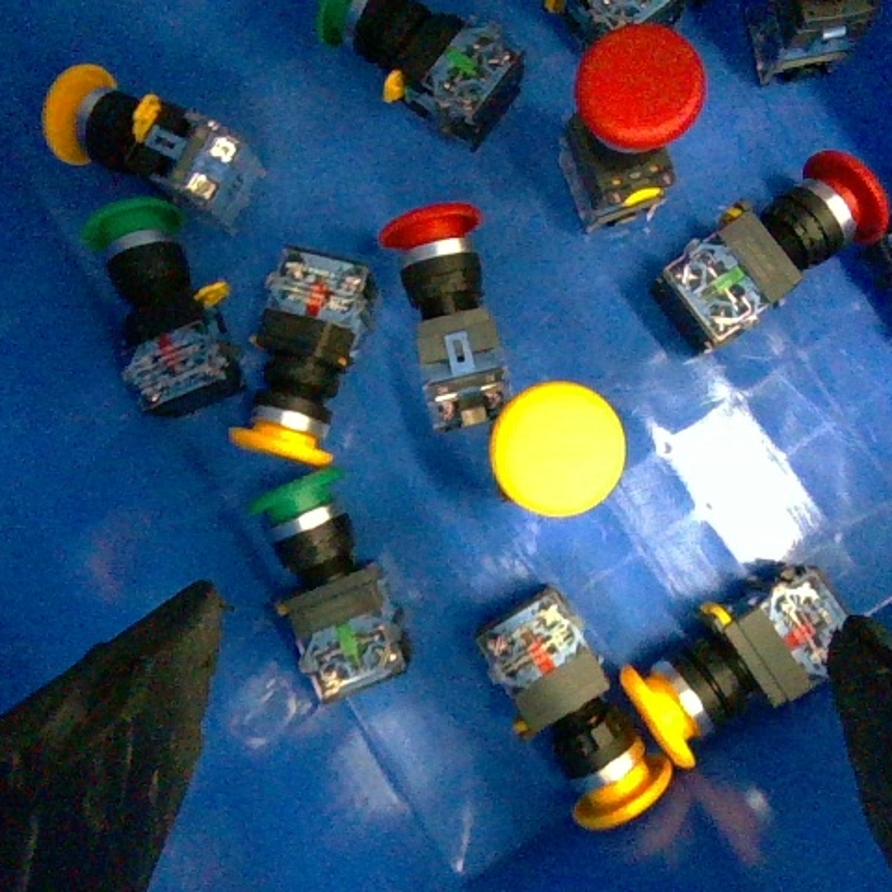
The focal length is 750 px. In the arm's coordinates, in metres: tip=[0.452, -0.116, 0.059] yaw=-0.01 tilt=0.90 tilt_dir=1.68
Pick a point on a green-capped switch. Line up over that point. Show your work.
Green-capped switch: at (309, 539)
Spot straight below the gripper: (544, 687)
Gap right in the image ≈ -0.079 m
Gap up in the image ≈ 0.047 m
Image right, in the arm's axes = (cos(yaw), sin(yaw)) = (cos(-0.01), sin(-0.01)) = (1.000, -0.010)
Image up, in the arm's axes = (-sin(yaw), cos(yaw)) = (0.010, 1.000)
Move = gap right · image right + gap up · image up = -0.079 · (1.000, -0.010) + 0.047 · (0.010, 1.000) = (-0.079, 0.048) m
Target = tip + move = (0.452, -0.116) + (-0.079, 0.048) = (0.373, -0.068) m
Length of the move = √((-0.079)² + 0.048²) = 0.092 m
Lined up before the move (within 0.02 m)? 0.092 ≥ 0.02, so no
